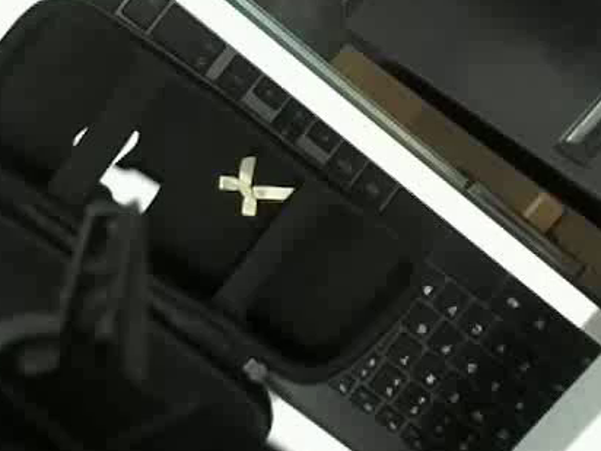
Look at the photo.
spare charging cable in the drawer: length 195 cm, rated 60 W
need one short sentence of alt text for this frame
An open black case lies across a dark keyboard on a white surface.
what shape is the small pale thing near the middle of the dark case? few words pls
roughly a cross or X
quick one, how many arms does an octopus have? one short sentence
An octopus has eight arms.
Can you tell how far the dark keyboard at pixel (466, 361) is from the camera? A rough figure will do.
The camera's distance to the dark keyboard at pixel (466, 361) comes out to 0.60m.
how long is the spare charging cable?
The spare charging cable is 195 cm long.
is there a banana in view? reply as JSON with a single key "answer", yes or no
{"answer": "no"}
